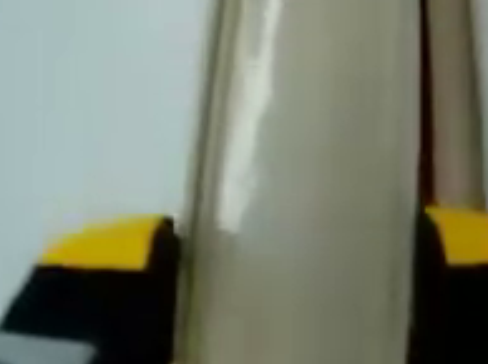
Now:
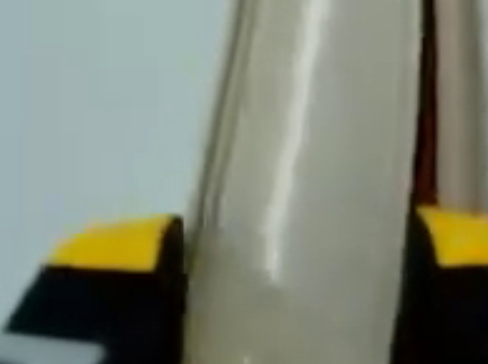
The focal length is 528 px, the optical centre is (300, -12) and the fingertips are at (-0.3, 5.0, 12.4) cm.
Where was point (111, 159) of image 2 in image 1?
[88, 165]
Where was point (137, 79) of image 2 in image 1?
[104, 82]
